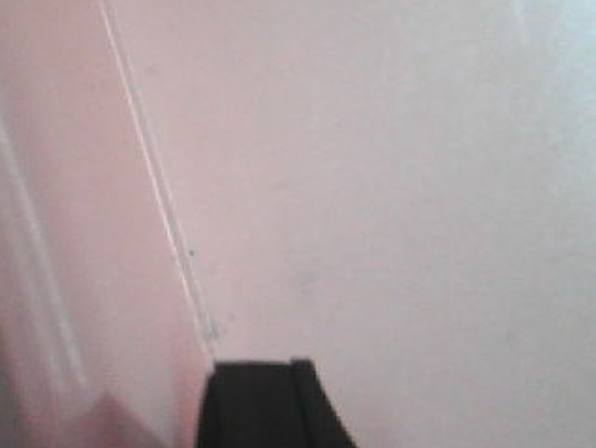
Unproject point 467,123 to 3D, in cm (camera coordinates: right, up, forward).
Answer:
(2.8, 1.7, 16.2)

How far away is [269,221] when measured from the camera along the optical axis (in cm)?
16.0

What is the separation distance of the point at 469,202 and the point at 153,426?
0.250 ft

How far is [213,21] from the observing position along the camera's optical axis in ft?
0.520

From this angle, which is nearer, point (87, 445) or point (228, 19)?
point (87, 445)

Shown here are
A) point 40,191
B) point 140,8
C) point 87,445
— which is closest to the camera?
point 87,445

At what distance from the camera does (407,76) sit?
0.528ft

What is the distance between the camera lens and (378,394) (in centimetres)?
16.2

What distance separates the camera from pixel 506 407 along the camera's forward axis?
164 mm

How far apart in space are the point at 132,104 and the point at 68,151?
0.017 metres

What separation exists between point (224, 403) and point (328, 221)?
68 mm

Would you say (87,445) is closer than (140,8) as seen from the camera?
Yes

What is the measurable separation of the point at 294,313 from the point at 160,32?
53 millimetres

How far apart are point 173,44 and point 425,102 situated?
44mm

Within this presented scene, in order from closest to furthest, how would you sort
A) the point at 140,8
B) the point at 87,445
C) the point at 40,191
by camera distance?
the point at 87,445 → the point at 40,191 → the point at 140,8

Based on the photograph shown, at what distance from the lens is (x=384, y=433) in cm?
16.2

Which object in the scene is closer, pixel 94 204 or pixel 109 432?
pixel 109 432

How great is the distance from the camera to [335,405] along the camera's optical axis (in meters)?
0.161

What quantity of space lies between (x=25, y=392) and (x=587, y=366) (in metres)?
0.097

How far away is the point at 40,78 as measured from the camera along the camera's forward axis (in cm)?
14.4

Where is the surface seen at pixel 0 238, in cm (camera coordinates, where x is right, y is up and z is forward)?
(-4.3, -0.2, 13.0)

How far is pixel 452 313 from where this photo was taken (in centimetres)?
16.2

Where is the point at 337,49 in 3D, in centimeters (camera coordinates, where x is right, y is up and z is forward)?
(0.7, 3.0, 16.0)
